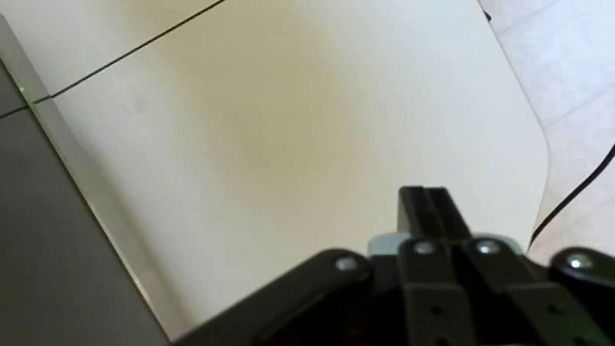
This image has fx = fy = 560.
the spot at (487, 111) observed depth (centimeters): 43.1
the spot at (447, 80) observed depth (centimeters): 42.4
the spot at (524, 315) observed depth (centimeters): 9.6
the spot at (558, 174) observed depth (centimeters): 127.4
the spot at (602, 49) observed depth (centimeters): 124.5
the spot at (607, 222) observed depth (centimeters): 130.7
